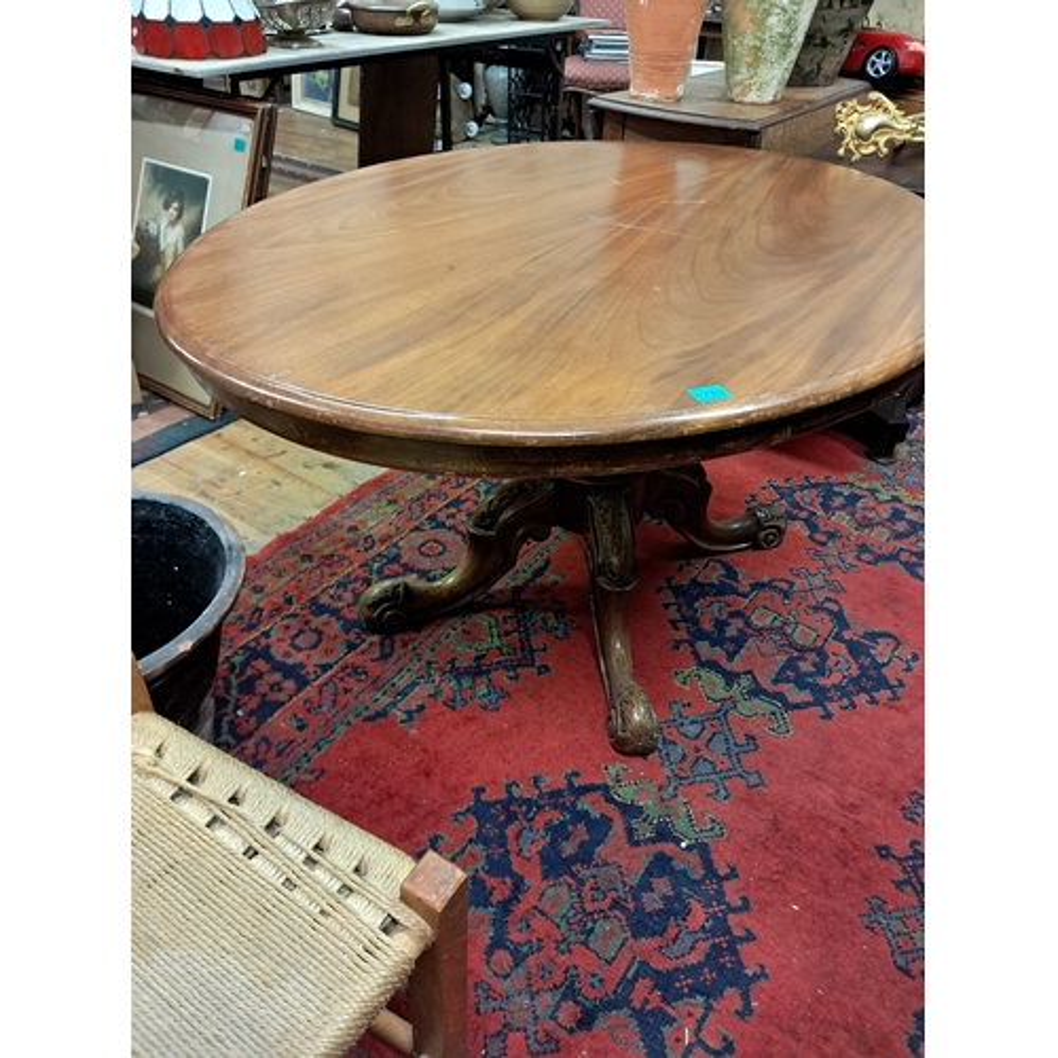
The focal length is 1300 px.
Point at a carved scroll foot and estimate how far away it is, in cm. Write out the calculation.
Location: (614, 616)
Edge pixels: (604, 485), (631, 754)
Size in pixels = √((631 - 604)² + (754 - 485)²) = 270 px
Physical size ≈ 46.1 cm
Distance from the camera = focal length × physical size / size in pixels = 1300 × 46.1 / 270 = 222.0 cm
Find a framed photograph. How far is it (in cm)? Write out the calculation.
Location: (183, 206)
Edge pixels: (153, 388), (208, 92)
Size in pixels = √((208 - 153)² + (388 - 92)²) = 301 px
Physical size ≈ 71.3 cm
Distance from the camera = focal length × physical size / size in pixels = 1300 × 71.3 / 301 = 307.9 cm
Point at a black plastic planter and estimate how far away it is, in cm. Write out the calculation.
Location: (180, 602)
Edge pixels: (178, 496), (187, 728)
Size in pixels = √((187 - 178)² + (728 - 496)²) = 232 px
Physical size ≈ 37.0 cm
Distance from the camera = focal length × physical size / size in pixels = 1300 × 37.0 / 232 = 207.3 cm
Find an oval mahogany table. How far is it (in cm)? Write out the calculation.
Location: (561, 339)
Edge pixels: (174, 345), (917, 333)
Size in pixels = √((917 - 174)² + (345 - 333)²) = 743 px
Physical size ≈ 102.2 cm
Distance from the camera = focal length × physical size / size in pixels = 1300 × 102.2 / 743 = 178.8 cm
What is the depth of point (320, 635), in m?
2.356
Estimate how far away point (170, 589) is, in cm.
211.5
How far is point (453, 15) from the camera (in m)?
3.675
